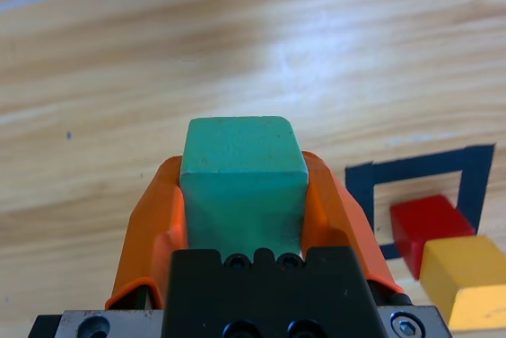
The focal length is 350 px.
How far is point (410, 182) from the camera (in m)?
0.260
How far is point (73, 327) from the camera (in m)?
0.075
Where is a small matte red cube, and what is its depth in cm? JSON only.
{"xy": [427, 218], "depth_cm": 25.0}
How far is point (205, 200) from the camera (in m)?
0.116
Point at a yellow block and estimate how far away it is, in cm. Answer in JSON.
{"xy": [463, 270], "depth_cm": 21.1}
